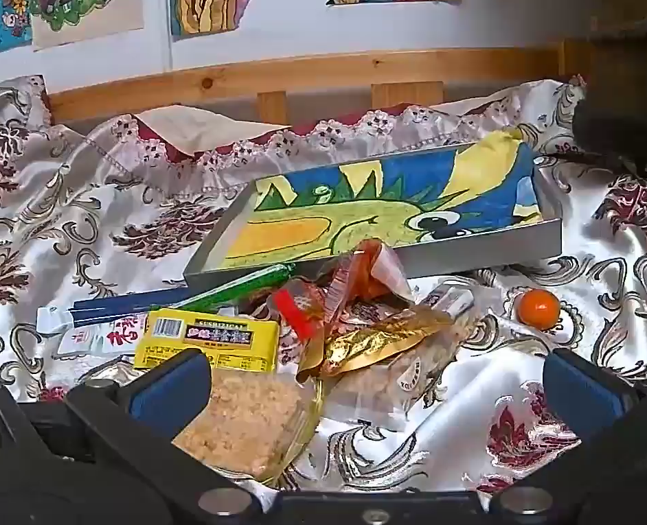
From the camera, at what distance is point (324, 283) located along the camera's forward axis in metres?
0.407

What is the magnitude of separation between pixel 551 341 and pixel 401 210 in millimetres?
265

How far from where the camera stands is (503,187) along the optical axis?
1.780ft

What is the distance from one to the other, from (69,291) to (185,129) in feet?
1.238

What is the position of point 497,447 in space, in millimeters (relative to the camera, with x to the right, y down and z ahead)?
(91, 101, 253)

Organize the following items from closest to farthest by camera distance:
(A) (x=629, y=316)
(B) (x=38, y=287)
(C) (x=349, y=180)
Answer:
(A) (x=629, y=316)
(B) (x=38, y=287)
(C) (x=349, y=180)

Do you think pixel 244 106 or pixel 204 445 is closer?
pixel 204 445

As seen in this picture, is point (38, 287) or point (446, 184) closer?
point (38, 287)

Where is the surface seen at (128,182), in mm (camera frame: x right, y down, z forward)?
(-298, -116, 734)

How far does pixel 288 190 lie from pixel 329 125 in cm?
13.2

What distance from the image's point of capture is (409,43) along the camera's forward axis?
0.818m

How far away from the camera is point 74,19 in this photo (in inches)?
32.25

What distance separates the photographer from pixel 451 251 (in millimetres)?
415

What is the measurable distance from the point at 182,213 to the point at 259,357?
397 millimetres

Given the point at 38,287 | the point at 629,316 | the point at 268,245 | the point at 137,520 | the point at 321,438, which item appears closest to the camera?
the point at 137,520

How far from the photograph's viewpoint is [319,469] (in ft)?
0.880

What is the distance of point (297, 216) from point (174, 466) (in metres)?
0.558

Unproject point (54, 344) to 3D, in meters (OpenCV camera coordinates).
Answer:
(-0.247, 0.077, 0.421)

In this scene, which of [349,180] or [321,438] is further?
[349,180]

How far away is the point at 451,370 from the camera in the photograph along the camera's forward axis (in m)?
0.325

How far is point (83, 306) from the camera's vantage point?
46.1 centimetres

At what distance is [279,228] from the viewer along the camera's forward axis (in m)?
0.602

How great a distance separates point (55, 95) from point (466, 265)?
79.3 centimetres
